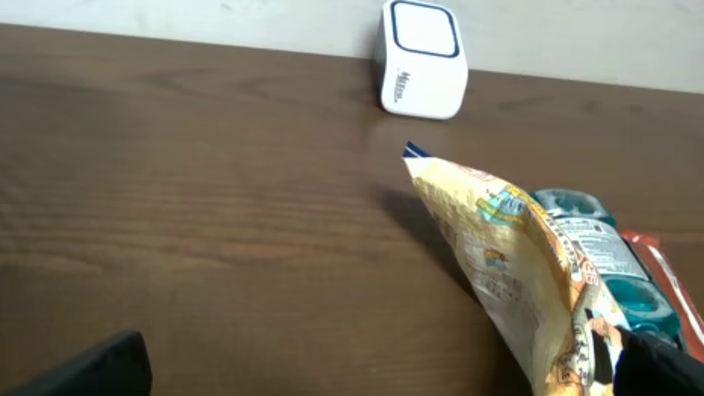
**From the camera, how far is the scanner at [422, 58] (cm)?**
49.0 centimeters

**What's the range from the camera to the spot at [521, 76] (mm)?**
678 millimeters

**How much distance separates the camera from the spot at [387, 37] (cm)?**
49.9 centimeters

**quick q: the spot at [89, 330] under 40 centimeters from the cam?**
yep

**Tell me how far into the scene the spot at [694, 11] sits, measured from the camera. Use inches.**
26.4 inches

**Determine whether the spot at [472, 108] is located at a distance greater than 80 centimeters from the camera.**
nope

